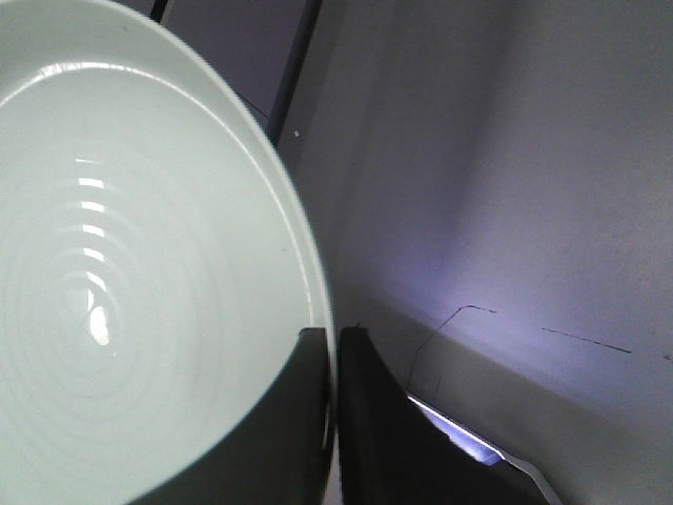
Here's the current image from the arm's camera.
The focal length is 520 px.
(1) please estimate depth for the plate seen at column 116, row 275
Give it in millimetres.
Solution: 153 mm
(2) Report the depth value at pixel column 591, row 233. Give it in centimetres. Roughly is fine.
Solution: 101 cm
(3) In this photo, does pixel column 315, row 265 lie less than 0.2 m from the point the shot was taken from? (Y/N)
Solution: Y
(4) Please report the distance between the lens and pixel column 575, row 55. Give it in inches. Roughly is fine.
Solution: 44 in
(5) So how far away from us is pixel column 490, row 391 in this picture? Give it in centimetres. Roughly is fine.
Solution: 102 cm
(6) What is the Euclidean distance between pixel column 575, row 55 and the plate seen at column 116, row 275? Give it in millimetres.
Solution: 1186 mm
